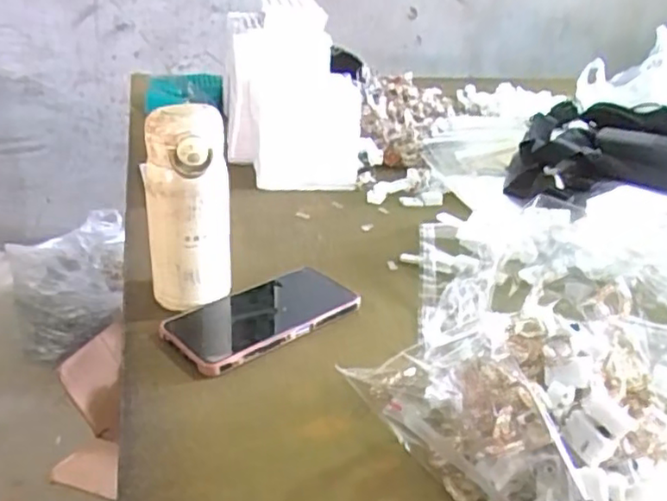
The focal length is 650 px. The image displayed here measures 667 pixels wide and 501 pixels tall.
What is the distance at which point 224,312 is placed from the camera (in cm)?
58.3

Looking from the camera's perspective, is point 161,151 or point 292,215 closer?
point 161,151

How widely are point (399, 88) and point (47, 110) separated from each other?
1.285 meters

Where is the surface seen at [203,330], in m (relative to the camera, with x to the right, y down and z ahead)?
(-0.114, 0.070, 0.569)

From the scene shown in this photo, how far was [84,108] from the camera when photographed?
1.941 m

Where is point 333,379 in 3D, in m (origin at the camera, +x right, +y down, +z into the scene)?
(0.000, 0.099, 0.498)

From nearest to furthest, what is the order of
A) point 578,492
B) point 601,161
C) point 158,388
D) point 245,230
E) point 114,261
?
point 578,492
point 158,388
point 245,230
point 601,161
point 114,261

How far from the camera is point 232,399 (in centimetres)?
47.5

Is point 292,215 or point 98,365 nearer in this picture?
point 292,215

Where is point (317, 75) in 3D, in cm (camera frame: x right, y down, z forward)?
(-2.1, -23.6, 87.5)

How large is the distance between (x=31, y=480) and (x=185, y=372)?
0.952 metres

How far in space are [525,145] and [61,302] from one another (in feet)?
3.756

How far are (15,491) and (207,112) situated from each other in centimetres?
107.0

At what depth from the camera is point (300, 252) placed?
2.267ft

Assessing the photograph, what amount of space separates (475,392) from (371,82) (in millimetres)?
710

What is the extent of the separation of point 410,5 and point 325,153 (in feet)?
4.431

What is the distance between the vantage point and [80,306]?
1531 mm

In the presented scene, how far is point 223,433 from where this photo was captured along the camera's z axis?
1.446 feet

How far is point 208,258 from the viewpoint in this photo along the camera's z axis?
54.7 centimetres

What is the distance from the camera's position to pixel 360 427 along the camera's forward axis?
1.497ft

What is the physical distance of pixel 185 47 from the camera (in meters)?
1.847

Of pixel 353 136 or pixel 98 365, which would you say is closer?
pixel 353 136

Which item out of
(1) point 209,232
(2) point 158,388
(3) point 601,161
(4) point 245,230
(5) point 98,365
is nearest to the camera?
(2) point 158,388
